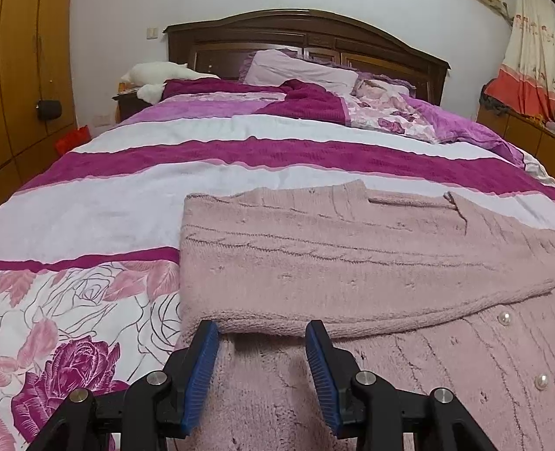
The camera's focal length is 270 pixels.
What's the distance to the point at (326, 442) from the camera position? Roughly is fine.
9 cm
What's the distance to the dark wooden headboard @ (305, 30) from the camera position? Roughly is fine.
151 cm
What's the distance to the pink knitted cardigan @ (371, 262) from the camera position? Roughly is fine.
21 cm
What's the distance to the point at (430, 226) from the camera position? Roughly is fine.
28 cm
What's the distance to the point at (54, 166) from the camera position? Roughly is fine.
43 cm
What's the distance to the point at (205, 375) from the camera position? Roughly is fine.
8 cm
